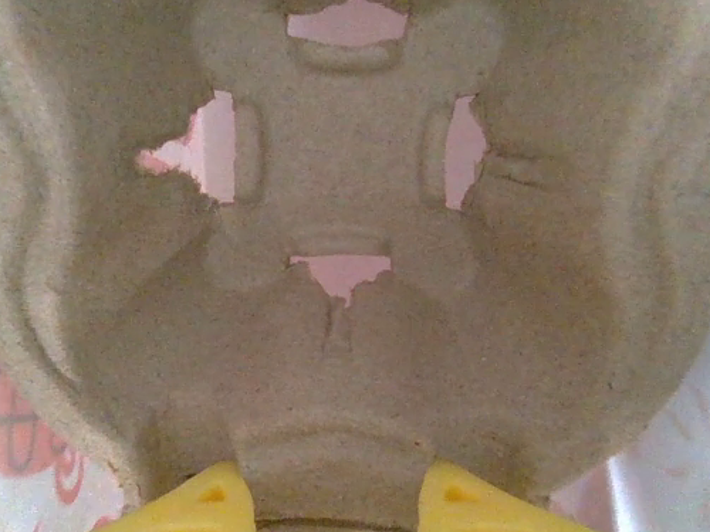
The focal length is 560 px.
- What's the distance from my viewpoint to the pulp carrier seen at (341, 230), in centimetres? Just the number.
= 11.1
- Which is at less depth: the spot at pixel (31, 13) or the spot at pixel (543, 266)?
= spot at pixel (31, 13)
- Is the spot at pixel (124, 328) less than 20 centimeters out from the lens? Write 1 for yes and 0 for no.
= 1
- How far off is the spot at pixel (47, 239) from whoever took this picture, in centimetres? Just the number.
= 7.5
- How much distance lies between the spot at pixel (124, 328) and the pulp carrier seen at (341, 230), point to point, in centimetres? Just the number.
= 4.5
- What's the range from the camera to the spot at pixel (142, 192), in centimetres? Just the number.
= 8.9
